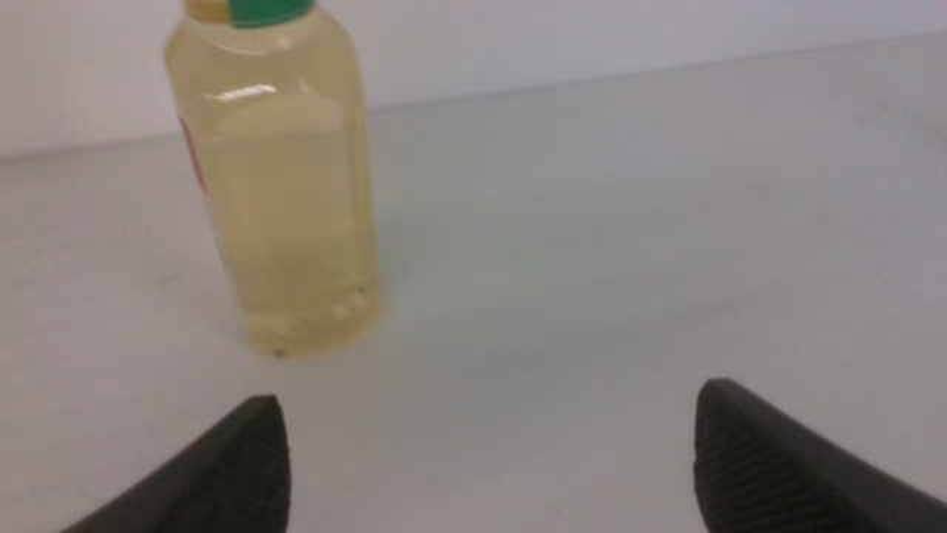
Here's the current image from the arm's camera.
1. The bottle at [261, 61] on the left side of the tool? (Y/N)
Y
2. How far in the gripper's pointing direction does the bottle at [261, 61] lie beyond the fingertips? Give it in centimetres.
12.3
